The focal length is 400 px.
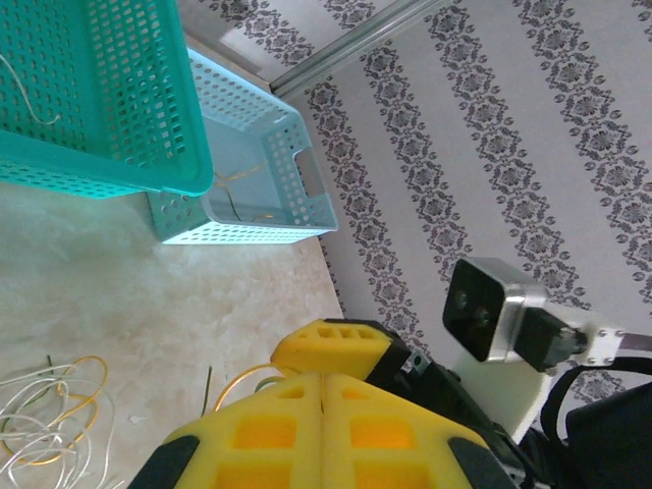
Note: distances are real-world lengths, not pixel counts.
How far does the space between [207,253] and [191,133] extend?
0.16 metres

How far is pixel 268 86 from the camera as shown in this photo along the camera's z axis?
0.81m

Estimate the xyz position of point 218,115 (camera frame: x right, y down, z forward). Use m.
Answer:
(-0.143, -0.188, 0.567)

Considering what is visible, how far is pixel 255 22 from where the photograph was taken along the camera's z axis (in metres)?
0.67

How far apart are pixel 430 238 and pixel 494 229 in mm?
109

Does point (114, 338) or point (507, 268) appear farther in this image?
point (114, 338)

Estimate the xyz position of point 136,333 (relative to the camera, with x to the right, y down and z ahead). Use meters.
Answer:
(-0.163, 0.076, 0.354)

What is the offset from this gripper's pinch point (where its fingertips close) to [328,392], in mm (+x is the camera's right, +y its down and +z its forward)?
(1, -5, -13)

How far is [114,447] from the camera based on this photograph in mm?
304

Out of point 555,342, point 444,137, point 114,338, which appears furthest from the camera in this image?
point 444,137

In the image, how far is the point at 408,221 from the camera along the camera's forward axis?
746 millimetres

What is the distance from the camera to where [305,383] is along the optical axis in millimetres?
85

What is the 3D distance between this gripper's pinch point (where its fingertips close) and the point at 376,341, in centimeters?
13.0

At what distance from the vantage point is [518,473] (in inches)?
6.11

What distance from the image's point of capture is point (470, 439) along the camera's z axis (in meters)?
0.06

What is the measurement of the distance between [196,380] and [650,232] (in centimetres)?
65.2

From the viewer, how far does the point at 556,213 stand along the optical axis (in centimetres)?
63.4

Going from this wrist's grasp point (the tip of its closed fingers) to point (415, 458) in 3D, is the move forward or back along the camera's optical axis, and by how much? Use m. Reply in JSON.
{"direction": "back", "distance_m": 0.035}

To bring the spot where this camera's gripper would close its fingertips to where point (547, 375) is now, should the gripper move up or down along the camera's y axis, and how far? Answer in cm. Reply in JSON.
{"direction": "down", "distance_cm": 2.4}

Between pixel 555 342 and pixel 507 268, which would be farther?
pixel 507 268

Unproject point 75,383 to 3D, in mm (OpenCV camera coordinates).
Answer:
(-182, 102, 297)

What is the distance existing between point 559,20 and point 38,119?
2.398ft

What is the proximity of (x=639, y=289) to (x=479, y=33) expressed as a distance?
19.11 inches

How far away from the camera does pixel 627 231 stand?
59.2 centimetres

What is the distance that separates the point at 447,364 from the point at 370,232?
278 millimetres

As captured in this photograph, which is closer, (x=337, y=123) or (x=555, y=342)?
(x=555, y=342)

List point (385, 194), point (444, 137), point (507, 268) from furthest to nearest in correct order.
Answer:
point (385, 194) → point (444, 137) → point (507, 268)
